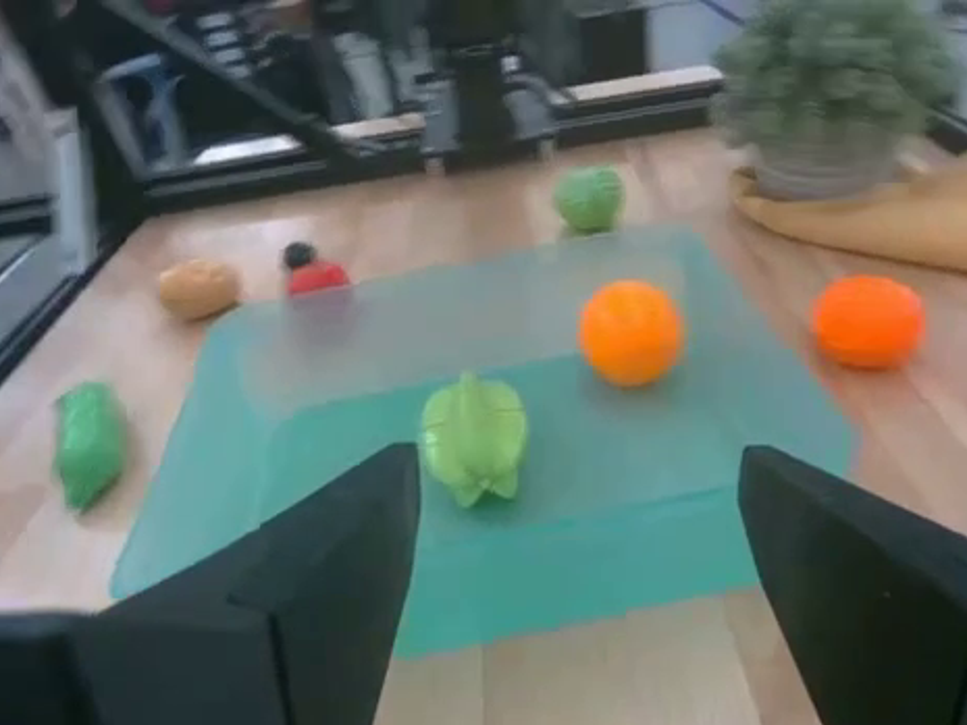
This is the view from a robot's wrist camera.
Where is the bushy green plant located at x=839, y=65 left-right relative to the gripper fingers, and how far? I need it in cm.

17.0 cm to the right.

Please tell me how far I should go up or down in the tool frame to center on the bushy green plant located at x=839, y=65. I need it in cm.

8.4 cm up.

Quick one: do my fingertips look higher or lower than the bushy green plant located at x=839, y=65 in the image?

Lower.

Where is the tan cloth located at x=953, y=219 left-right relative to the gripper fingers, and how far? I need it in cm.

24.7 cm to the right.

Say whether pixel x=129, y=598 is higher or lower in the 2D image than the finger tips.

Lower.

